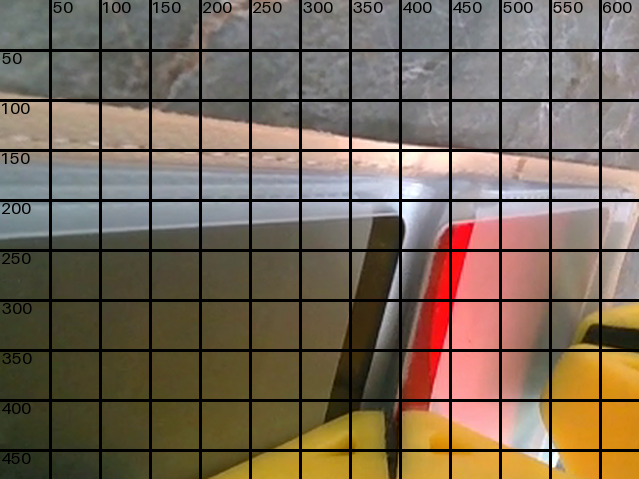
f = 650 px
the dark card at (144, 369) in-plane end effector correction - Left by 2.5 centimetres; up by 2.8 centimetres.
